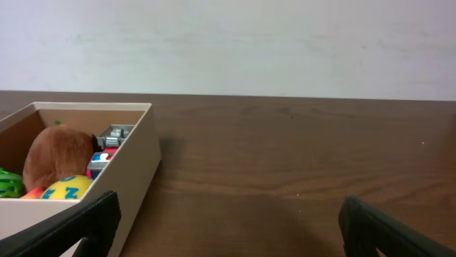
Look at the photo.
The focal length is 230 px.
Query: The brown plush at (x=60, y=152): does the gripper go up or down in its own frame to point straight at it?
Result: Down
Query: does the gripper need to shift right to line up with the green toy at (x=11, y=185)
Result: No
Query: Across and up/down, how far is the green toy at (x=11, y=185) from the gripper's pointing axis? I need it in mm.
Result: 239mm left / 94mm down
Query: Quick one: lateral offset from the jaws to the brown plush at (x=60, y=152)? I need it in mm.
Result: 198mm left
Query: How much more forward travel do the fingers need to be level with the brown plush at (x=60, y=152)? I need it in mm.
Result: 163mm
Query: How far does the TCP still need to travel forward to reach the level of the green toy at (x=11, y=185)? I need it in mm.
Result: 132mm
